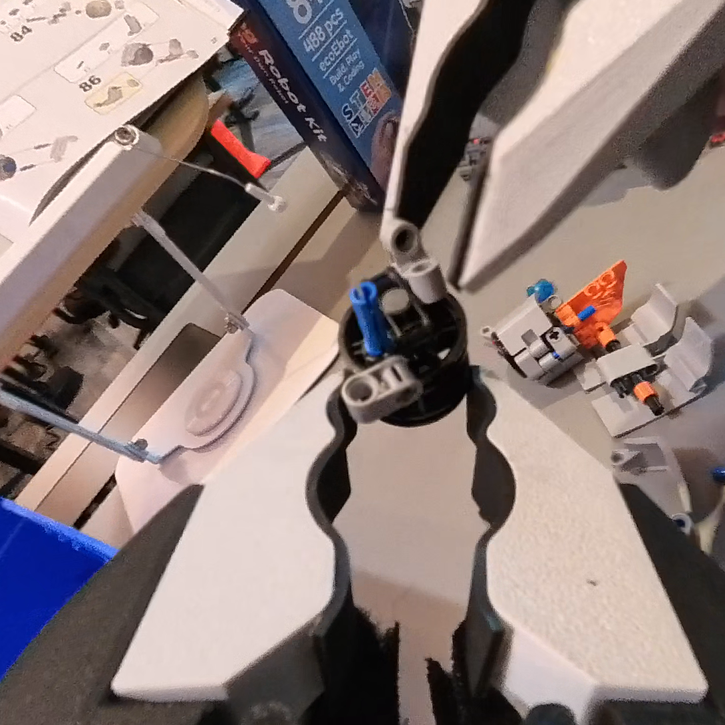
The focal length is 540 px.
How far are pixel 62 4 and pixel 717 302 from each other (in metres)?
0.416

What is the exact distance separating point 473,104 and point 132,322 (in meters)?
1.653

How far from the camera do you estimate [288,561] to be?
77 mm

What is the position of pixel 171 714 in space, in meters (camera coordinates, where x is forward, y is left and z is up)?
(0.058, 0.021, -0.040)

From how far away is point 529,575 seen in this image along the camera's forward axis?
71mm

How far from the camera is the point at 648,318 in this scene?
0.812 feet

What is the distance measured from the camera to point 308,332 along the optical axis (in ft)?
1.458

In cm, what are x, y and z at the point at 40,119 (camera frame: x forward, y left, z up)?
(34.7, 18.1, 13.4)

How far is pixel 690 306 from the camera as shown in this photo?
25.0cm

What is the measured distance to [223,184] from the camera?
1575mm

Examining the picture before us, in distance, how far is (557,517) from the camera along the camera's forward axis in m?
0.081

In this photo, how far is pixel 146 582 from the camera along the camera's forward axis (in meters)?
0.075

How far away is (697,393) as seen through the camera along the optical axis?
0.217m

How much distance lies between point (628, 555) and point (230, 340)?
1.556ft

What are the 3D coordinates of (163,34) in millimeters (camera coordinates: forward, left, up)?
(369, 117, 195)
